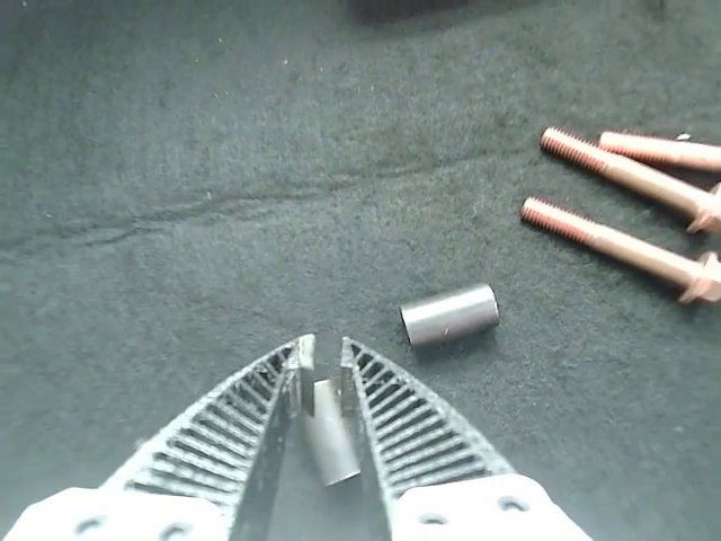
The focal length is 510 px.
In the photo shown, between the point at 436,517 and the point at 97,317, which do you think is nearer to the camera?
the point at 436,517

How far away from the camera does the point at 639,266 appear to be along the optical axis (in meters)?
0.187

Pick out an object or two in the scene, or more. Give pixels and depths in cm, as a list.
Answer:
- smooth grey sleeve [452,315]: 18.4 cm

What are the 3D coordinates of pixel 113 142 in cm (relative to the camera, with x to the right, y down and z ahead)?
(-10.5, -5.3, 22.7)

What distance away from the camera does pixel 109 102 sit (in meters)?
0.231

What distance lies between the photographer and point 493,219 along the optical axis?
0.651 feet

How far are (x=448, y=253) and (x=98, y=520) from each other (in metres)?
0.154

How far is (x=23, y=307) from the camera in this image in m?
0.217

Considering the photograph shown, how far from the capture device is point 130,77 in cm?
23.3

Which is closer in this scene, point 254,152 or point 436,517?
point 436,517

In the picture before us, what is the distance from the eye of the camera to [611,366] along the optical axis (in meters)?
0.184

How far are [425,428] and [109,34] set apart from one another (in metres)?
0.236

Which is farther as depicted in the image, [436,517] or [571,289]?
[571,289]

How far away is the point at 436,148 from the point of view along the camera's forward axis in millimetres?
207

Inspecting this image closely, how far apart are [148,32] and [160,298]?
4.89 inches

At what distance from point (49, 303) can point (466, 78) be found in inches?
7.78

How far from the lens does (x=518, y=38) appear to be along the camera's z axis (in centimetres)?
21.1

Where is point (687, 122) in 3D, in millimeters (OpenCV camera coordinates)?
(129, -54, 196)
